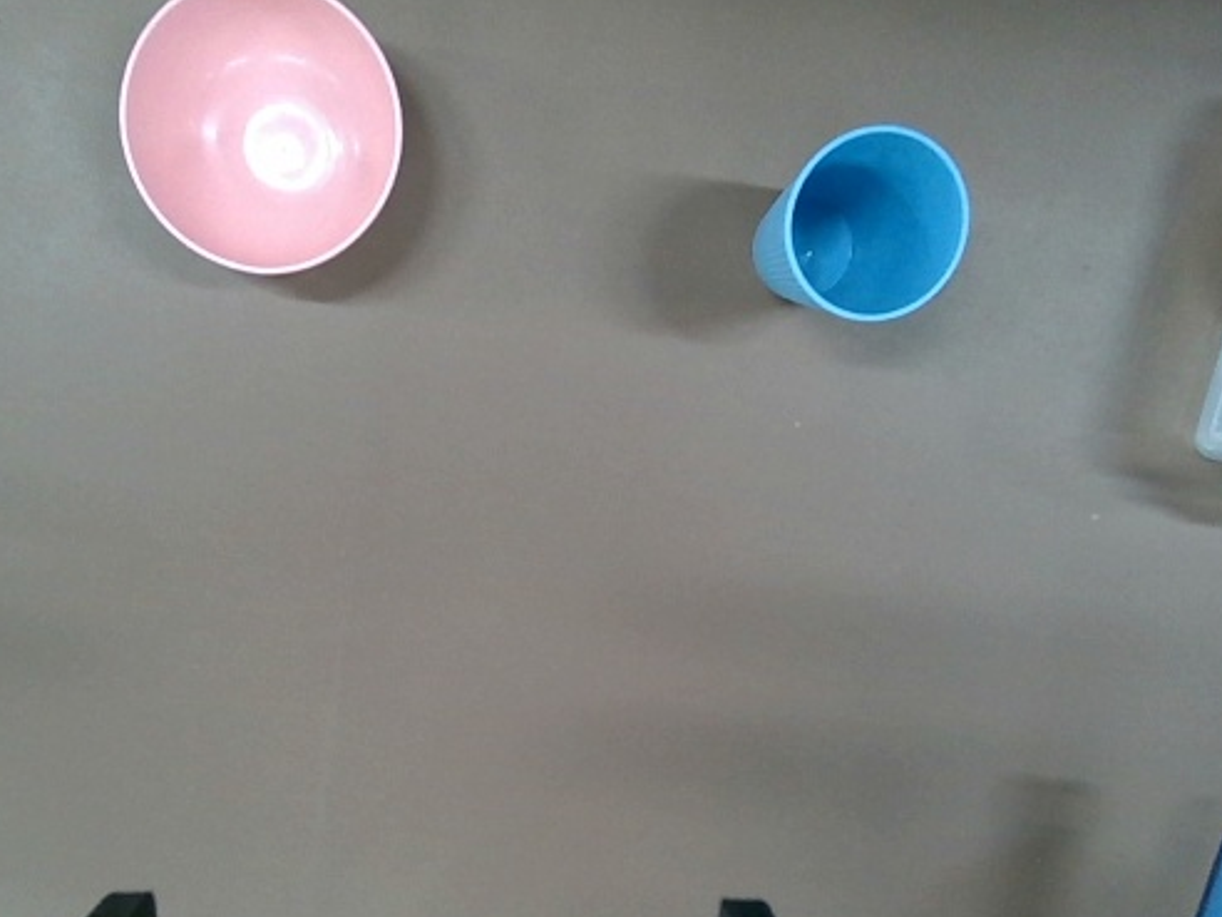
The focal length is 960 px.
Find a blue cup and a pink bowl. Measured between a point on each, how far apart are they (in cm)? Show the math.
Blue cup: at (865, 237), depth: about 51.3 cm
Pink bowl: at (259, 105), depth: about 49.5 cm
Difference across the image: about 32.6 cm
Depth difference = 51.3 - 49.5 = 1.8 cm
Distance = sqrt(difference across the image^2 + depth difference^2) = sqrt(32.6^2 + 1.8^2) = 32.6 cm
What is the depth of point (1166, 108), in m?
0.515
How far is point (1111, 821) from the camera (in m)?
0.611
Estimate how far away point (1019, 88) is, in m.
0.512
